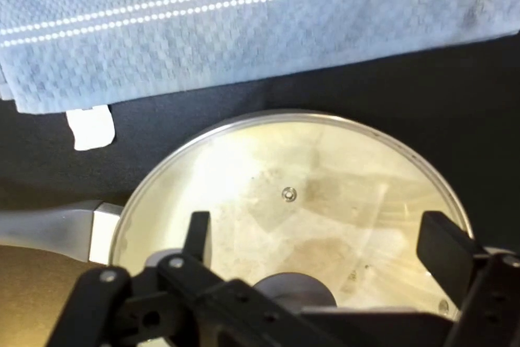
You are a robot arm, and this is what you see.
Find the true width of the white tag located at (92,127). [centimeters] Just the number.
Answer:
3.7
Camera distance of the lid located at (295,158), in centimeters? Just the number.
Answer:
32.6
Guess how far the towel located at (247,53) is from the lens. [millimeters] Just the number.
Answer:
298
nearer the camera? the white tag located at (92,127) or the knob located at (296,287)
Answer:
knob
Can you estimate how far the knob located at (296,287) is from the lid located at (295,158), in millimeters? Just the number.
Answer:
119
